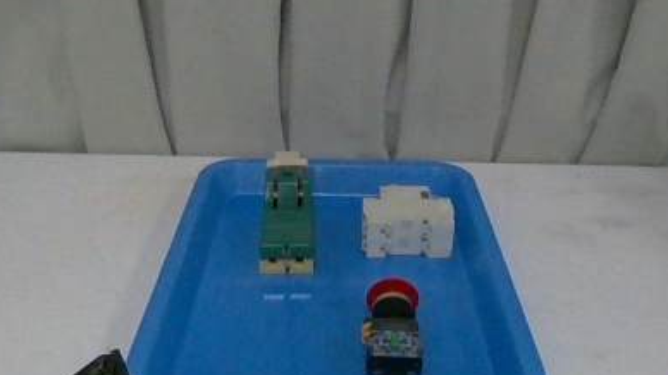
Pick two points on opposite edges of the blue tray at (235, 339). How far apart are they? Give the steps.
Physical span ≈ 25.9 cm
Edges: (155, 287), (512, 287)
Span in the image = 512 − 155 = 357 px
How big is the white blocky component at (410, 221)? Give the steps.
Physical span ≈ 7.6 cm
Edges: (362, 221), (453, 221)
Span in the image = 453 − 362 = 91 px
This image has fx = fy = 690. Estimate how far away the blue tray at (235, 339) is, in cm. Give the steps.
Distance from the camera = focal length × physical span ÷ span in the image = 690 × 25.9 ÷ 357 = 50.1 cm
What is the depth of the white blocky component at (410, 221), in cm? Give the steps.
Distance from the camera = focal length × physical span ÷ span in the image = 690 × 7.6 ÷ 91 = 57.6 cm
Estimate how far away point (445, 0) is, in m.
0.635
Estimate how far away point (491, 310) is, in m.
0.500
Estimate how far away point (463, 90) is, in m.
0.689
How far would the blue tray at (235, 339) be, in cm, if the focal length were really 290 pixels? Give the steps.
Distance from the camera = focal length × physical span ÷ span in the image = 290 × 25.9 ÷ 357 = 21.0 cm
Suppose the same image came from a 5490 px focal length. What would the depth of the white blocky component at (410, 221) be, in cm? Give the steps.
Distance from the camera = focal length × physical span ÷ span in the image = 5490 × 7.6 ÷ 91 = 458.5 cm
